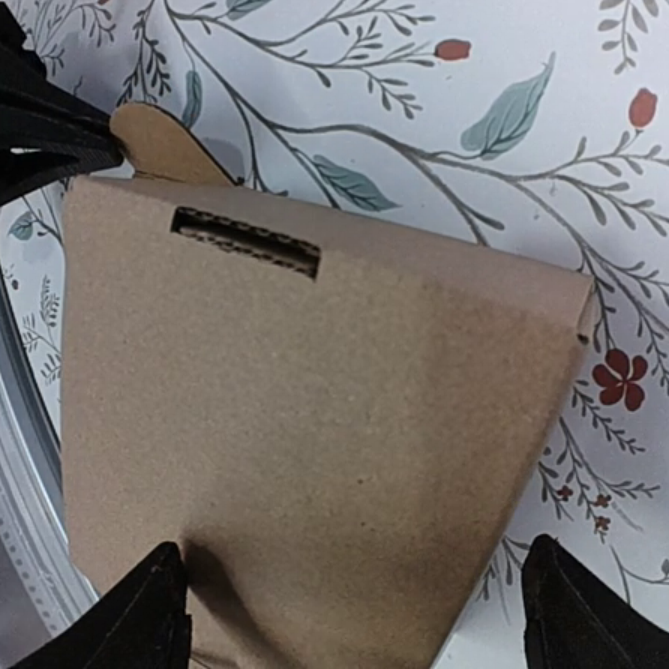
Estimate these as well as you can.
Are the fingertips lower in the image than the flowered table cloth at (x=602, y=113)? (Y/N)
Y.
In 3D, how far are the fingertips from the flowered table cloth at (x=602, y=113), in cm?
It measures 11.3 centimeters.
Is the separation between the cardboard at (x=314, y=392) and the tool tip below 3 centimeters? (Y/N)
N
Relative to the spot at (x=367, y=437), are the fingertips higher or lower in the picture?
In the picture, the fingertips appear lower than the spot at (x=367, y=437).
